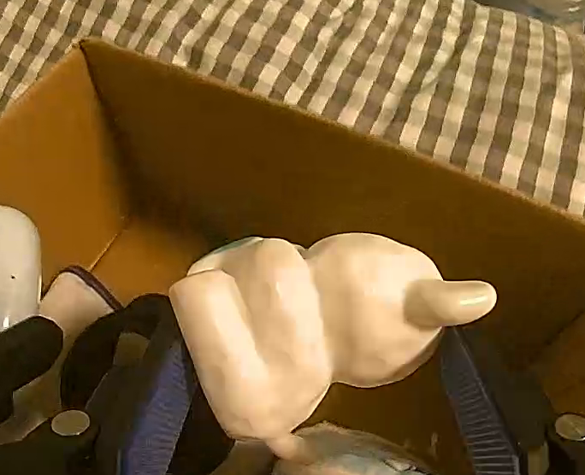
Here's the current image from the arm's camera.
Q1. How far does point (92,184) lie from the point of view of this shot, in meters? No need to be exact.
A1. 0.23

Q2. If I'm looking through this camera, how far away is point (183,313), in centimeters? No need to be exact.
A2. 11

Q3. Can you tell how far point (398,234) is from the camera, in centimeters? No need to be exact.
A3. 18

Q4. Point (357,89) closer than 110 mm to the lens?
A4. no

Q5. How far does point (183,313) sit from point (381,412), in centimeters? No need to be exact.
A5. 13

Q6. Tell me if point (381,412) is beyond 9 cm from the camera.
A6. yes

